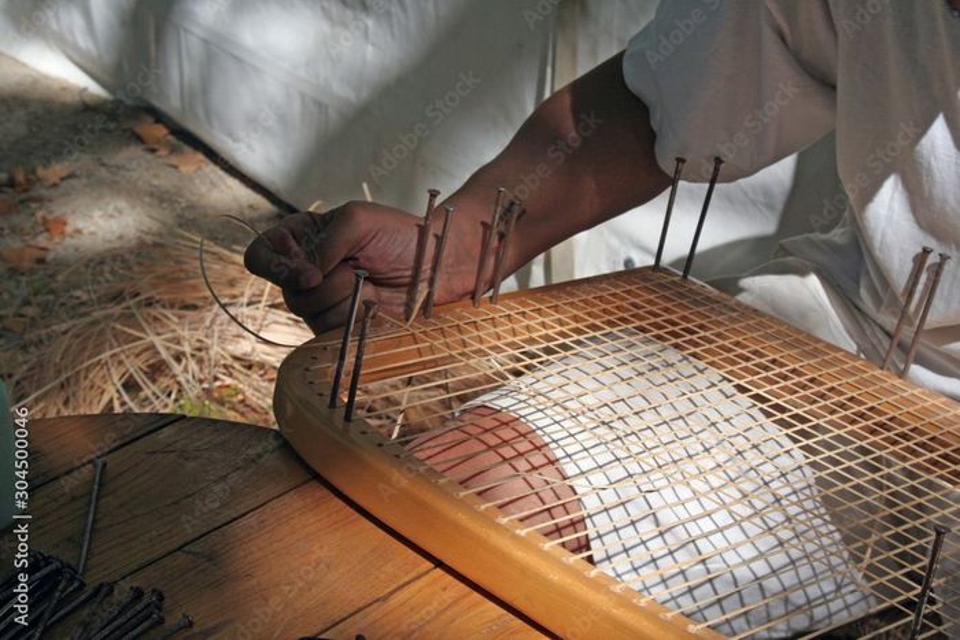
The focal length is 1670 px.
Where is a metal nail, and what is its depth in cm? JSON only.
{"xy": [346, 337], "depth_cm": 76.6}
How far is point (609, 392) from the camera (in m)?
0.816
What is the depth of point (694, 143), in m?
0.953
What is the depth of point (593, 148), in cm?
97.2
